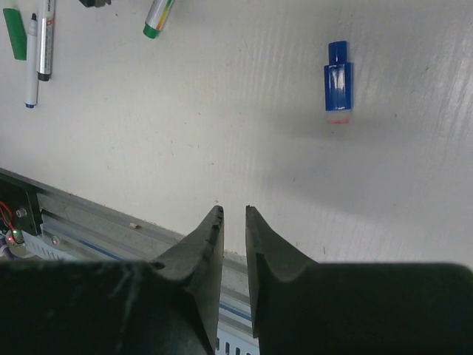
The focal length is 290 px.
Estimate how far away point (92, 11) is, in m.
0.22
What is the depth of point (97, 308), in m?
0.03
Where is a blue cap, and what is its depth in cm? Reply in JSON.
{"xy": [338, 74], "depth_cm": 14.2}
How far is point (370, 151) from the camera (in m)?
0.16
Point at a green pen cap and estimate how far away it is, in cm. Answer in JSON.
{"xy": [17, 25], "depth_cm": 25.4}
